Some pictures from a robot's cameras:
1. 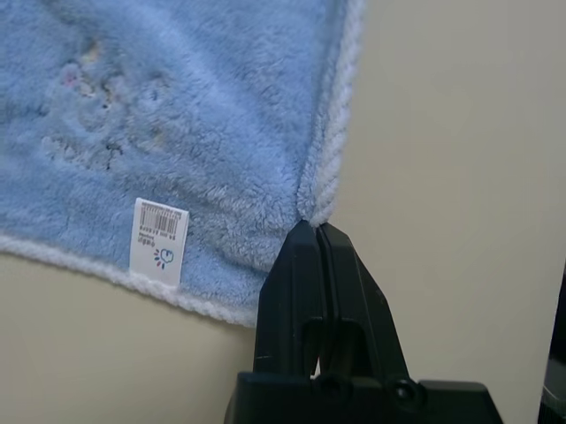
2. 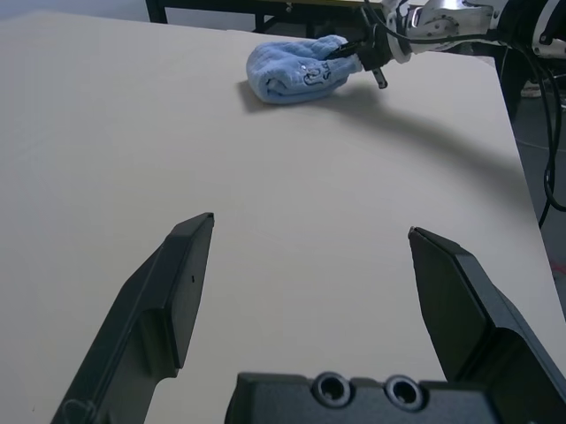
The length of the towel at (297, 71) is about 164 millimeters.
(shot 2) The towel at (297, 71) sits 495 millimeters from the camera.
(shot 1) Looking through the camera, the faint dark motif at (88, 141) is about 132 millimeters away.
